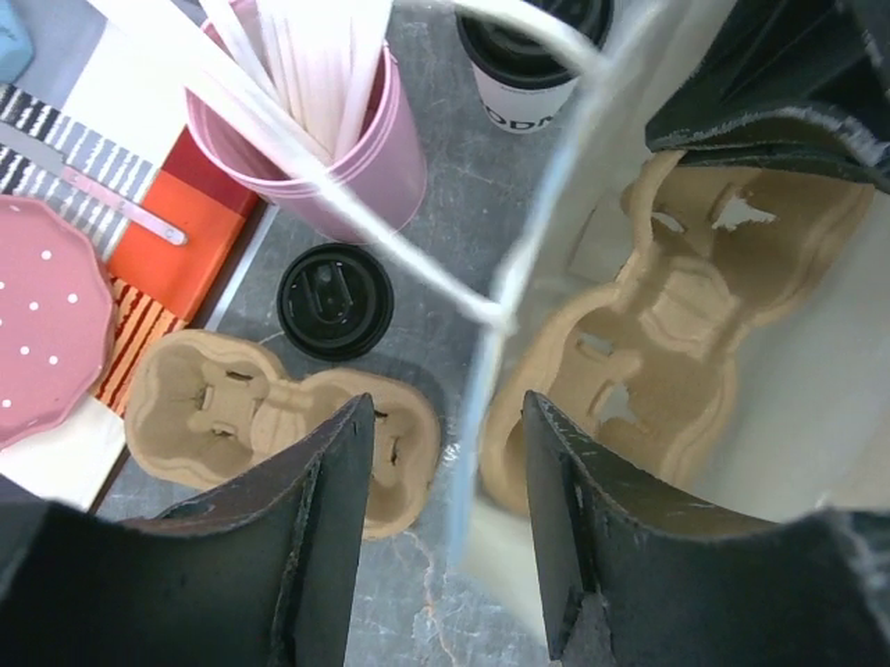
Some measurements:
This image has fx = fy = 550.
Query: Is the gripper going to be short of the takeout coffee cup at (523, 86) even after moving 50 cm in the direction it points? (yes/no)
Result: no
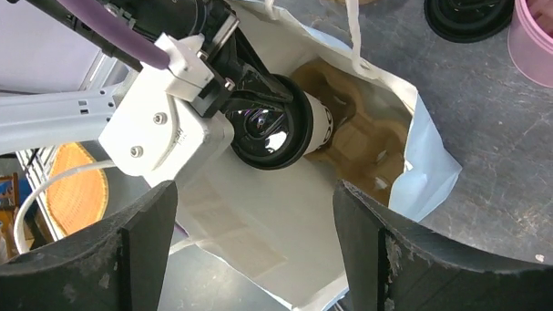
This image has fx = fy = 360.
Query: Is the gripper going to be short of the pink cup even after moving 30 cm in the direction it points? (yes/no)
Result: no
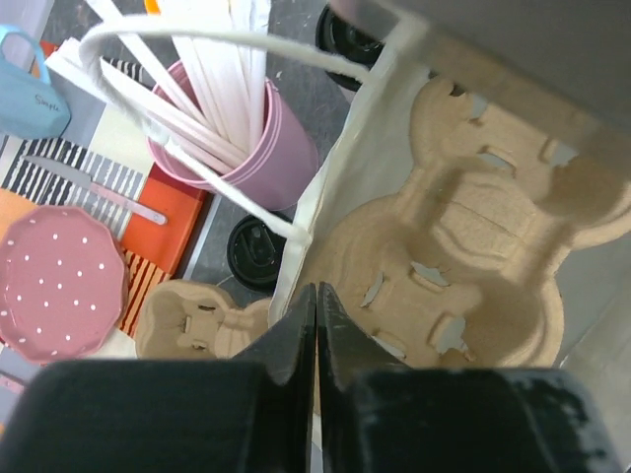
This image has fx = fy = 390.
Query: Is the gripper going to be short of the pink cup even after moving 30 cm in the direction it points? (yes/no)
Result: no
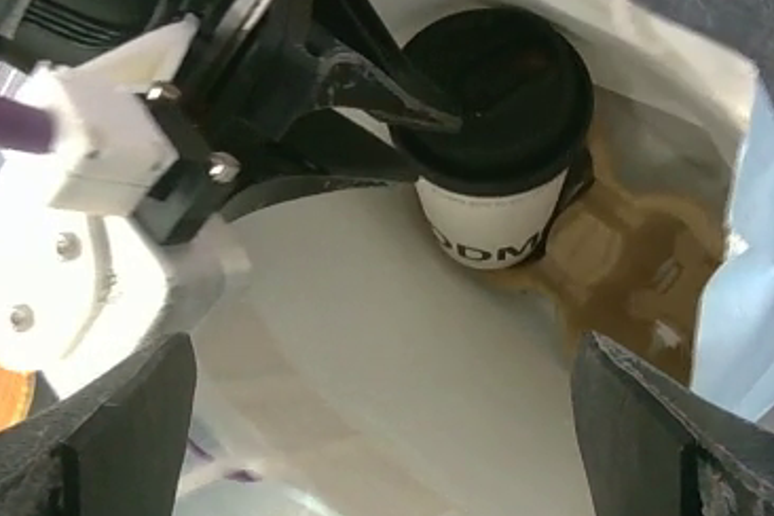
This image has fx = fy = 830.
Query: Is the gripper going to be short of the brown cup carrier at (624, 265) even after moving 10 cm in the direction it points? (yes/no)
Result: yes
